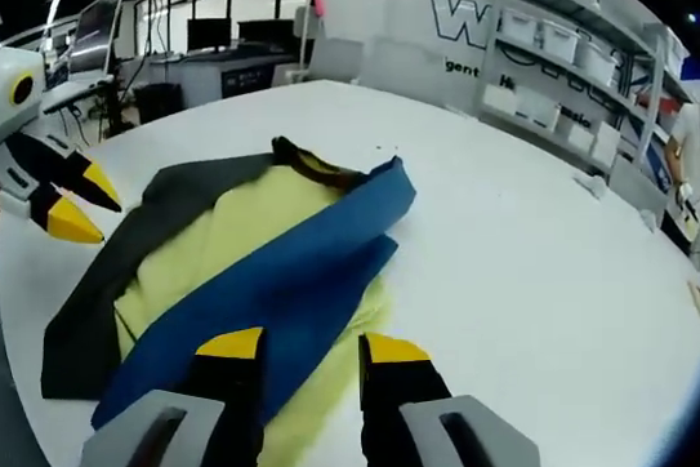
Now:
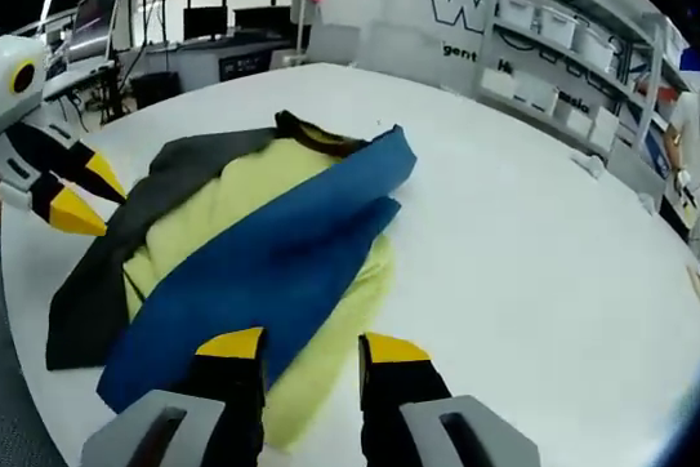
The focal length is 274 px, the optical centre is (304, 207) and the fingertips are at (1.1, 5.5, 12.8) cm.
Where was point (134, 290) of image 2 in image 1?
[126, 330]
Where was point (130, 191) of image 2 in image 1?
[123, 218]
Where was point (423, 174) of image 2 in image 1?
[422, 208]
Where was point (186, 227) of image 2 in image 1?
[178, 264]
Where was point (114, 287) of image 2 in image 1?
[105, 323]
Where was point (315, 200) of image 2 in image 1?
[312, 238]
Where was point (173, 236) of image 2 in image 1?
[165, 273]
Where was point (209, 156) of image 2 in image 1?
[204, 185]
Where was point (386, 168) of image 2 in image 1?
[384, 205]
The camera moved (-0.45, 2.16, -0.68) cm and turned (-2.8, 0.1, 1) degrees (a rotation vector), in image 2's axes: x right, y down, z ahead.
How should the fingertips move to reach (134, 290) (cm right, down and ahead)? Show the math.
In image 1: (126, 330)
Lens distortion: too large to triangulate
Estimated depth ≈ 16.1 cm
Right of the camera ≈ -12.1 cm
Down from the camera ≈ 5.9 cm
From the fingertips = (right, down, depth) − fingertips = (-12.1, 5.9, 16.1) − (1.1, 5.5, 12.8) = (-13.2, 0.4, 3.3) cm
Would the fingertips close on that exact spot? no
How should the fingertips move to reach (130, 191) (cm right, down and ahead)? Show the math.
In image 1: (123, 218)
Lens distortion: too large to triangulate
Estimated depth ≈ 24.8 cm
Right of the camera ≈ -18.5 cm
Down from the camera ≈ -1.7 cm
From the fingertips = (right, down, depth) − fingertips = (-18.5, -1.7, 24.8) − (1.1, 5.5, 12.8) = (-19.6, -7.2, 12.0) cm
Would the fingertips close on that exact spot? no
